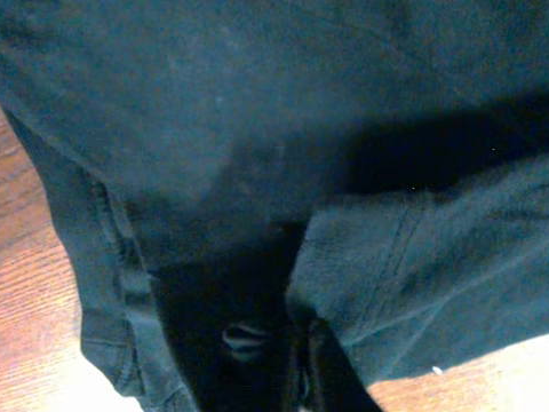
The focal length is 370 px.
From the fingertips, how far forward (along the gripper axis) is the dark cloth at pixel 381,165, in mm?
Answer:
About 48 mm.
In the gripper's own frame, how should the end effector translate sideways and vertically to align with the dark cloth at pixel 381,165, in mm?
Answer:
Right by 26 mm, then up by 29 mm.
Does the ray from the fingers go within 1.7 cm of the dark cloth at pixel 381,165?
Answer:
Nope.
